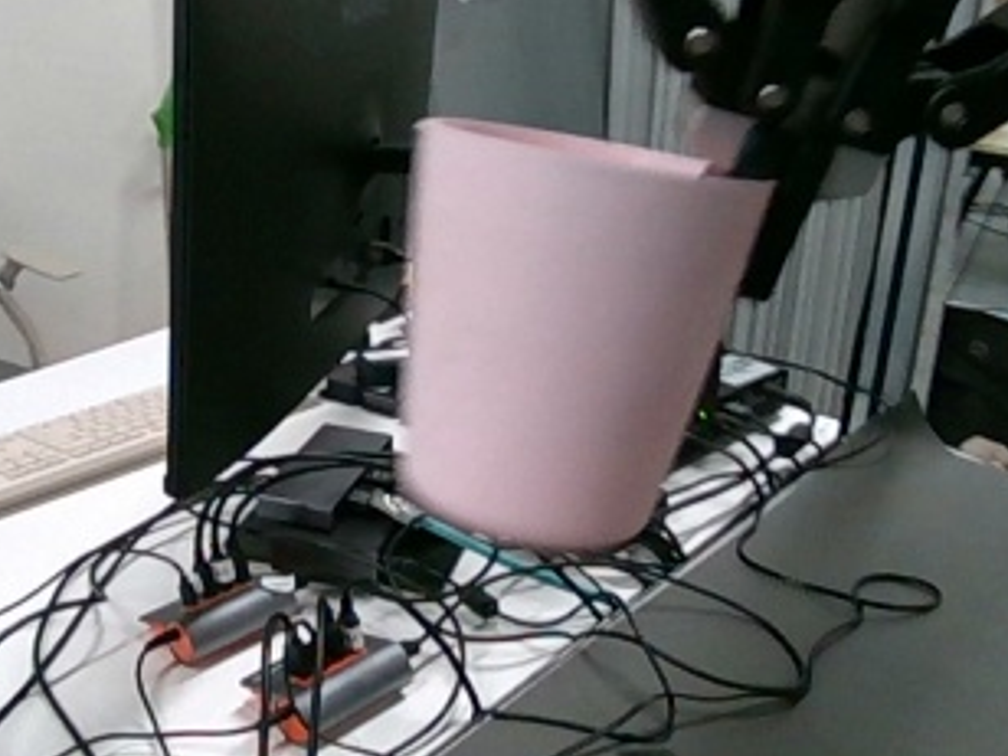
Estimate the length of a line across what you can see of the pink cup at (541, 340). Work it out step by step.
Actual span ≈ 6.2 cm
Edges: (412, 319), (709, 368)
Apparent span = √((709 - 412)² + (368 - 319)²) = 301 px
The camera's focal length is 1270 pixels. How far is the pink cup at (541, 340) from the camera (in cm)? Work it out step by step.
Depth = focal length × actual span / apparent span = 1270 × 6.2 / 301 = 26.2 cm
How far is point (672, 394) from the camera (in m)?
0.26
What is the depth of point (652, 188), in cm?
23.7
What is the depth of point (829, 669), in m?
0.85
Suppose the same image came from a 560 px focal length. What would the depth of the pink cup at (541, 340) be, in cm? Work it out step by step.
Depth = focal length × actual span / apparent span = 560 × 6.2 / 301 = 11.5 cm
